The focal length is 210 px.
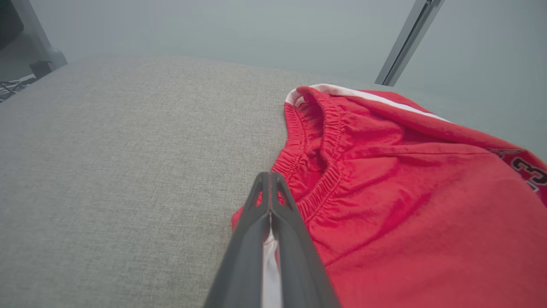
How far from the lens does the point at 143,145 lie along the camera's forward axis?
18.5 cm

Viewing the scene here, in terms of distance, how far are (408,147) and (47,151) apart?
1.041ft

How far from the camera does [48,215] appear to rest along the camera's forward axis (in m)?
0.136

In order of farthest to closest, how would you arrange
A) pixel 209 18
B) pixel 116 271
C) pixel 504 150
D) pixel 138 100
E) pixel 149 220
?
pixel 209 18 > pixel 138 100 > pixel 504 150 > pixel 149 220 > pixel 116 271

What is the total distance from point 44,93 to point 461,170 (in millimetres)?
445

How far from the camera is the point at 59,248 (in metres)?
0.124

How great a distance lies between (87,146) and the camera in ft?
0.585

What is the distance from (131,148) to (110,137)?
0.093 feet

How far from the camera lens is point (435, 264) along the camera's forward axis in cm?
13.4

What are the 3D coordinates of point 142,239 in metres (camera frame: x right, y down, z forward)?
(-0.084, 0.049, 0.133)

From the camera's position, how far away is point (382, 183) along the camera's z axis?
16.6 cm

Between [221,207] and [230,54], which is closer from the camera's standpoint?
[221,207]

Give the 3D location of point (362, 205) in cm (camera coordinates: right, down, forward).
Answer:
(6.3, 2.9, 14.7)

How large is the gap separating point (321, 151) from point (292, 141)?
30 millimetres

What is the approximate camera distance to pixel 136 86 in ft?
0.826

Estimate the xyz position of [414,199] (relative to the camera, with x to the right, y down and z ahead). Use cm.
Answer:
(10.8, 2.8, 15.8)

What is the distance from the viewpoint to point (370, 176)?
0.540 feet

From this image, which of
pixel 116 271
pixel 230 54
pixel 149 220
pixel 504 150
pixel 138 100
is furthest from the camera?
pixel 230 54

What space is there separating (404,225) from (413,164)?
69 mm

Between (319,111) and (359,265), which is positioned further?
(319,111)

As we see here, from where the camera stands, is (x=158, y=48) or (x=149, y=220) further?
(x=158, y=48)

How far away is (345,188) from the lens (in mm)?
154

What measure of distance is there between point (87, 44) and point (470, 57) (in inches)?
43.23
